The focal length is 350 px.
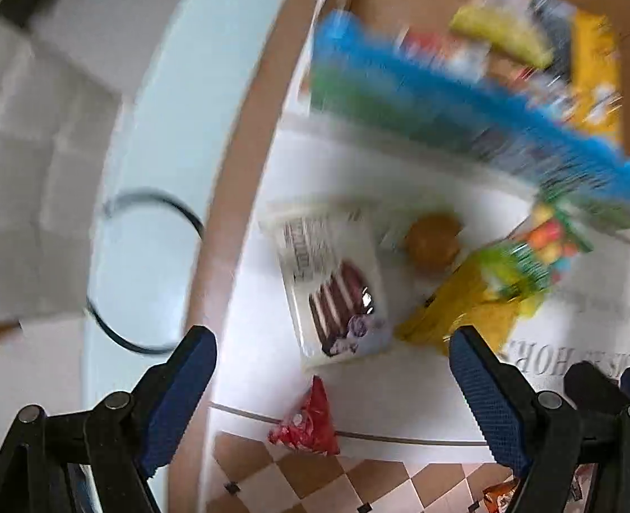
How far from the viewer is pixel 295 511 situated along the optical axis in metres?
0.255

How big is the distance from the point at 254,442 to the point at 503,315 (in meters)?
0.219

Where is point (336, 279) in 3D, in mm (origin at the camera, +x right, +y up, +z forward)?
(15, -16, 245)

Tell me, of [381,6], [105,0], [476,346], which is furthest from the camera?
[105,0]

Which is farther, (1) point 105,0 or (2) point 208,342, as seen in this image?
(1) point 105,0

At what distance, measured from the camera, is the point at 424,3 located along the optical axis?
231 mm

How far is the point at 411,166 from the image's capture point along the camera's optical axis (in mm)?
243

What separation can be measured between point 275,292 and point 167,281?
0.084 metres

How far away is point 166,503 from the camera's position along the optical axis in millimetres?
251

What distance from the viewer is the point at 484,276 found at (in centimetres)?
22.7

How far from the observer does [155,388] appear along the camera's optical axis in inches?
3.19

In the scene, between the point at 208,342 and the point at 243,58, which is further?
the point at 243,58

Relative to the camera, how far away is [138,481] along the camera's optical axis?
5.2cm

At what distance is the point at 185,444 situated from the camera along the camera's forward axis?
249 mm

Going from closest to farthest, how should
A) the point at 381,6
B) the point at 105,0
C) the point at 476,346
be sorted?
1. the point at 476,346
2. the point at 381,6
3. the point at 105,0

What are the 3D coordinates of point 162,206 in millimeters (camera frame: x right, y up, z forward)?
(-117, 37, 243)

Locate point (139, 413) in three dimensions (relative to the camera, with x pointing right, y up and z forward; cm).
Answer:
(-4.4, -4.0, 7.2)

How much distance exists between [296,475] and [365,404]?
9.0cm

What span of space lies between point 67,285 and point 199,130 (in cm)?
96.6

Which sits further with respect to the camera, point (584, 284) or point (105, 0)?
point (105, 0)

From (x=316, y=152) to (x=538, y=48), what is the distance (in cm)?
20.1

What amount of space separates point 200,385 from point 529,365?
28.1cm

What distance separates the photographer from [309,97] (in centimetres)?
24.0
